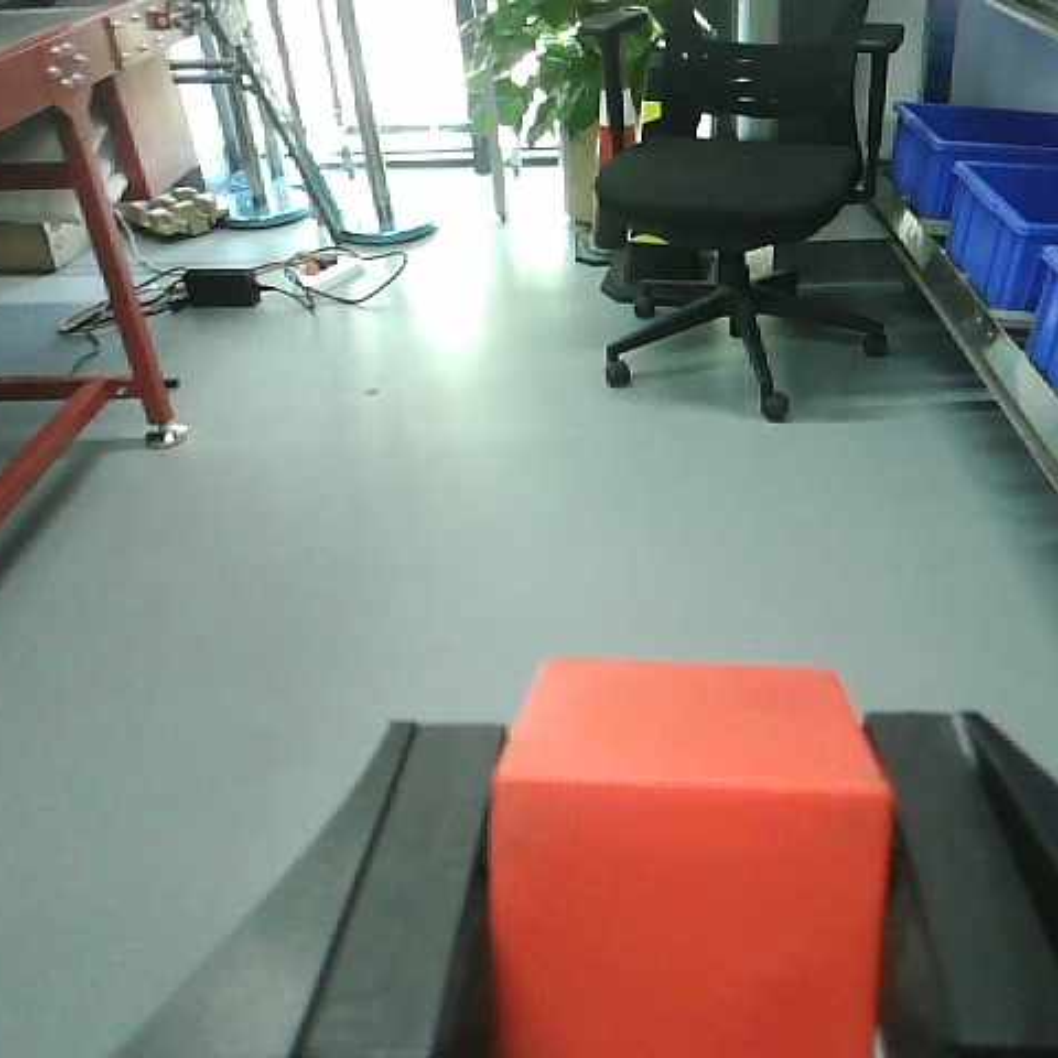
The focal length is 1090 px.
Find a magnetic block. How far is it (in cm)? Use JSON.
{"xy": [695, 814], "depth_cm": 8.7}
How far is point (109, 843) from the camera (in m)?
1.331
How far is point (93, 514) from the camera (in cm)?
196.2
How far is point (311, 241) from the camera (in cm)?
317.4
